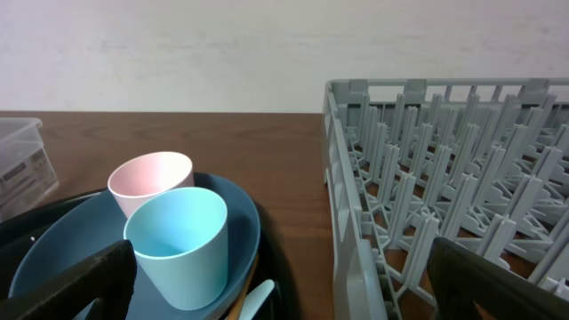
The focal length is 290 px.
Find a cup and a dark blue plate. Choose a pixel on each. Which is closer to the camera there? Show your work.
Cup: pixel (176, 226), depth ~ 25.4 cm
Dark blue plate: pixel (87, 230), depth ~ 29.2 cm
Comparison: 25.4 < 29.2
Closer to the camera: cup
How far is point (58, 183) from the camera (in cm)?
41.0
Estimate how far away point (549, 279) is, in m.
0.227
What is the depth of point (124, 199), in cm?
24.6
